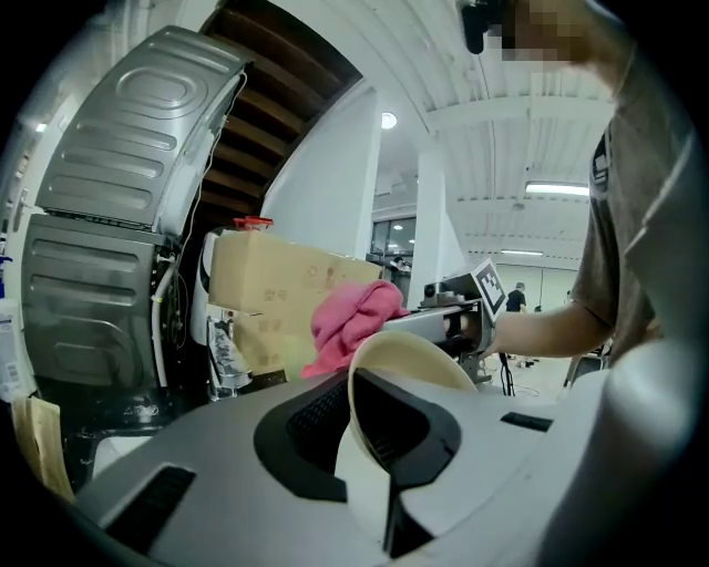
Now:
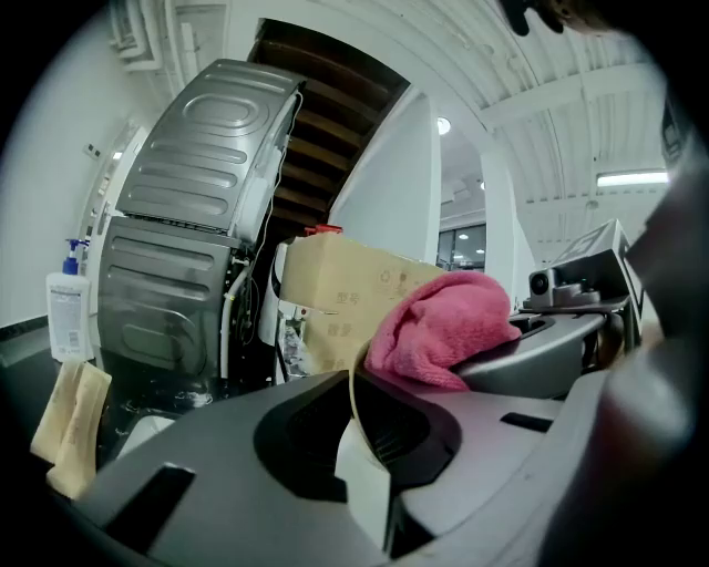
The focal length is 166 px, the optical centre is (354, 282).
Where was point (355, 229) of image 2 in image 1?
[286, 220]
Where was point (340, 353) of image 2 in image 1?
[273, 348]
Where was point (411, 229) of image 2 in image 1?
[344, 222]
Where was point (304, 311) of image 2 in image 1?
[231, 313]
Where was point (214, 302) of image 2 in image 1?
[142, 306]
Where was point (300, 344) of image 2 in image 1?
[231, 345]
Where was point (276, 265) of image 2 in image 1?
[204, 257]
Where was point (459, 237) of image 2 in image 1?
[394, 227]
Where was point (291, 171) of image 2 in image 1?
[227, 152]
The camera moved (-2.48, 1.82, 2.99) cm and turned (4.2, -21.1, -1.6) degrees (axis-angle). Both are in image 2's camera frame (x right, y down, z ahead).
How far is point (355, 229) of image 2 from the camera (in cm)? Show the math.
In image 1: (286, 220)
Lens distortion: small
Without the rotation = (286, 220) rotated by (-4.2, 21.1, 1.6) degrees = (353, 237)
Shift in y = 237 − 229 = 8 px, too small to triangulate
Estimated depth ≈ 150.2 cm
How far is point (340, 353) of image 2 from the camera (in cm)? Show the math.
In image 1: (273, 348)
Lens distortion: too large to triangulate
Estimated depth ≈ 37.9 cm
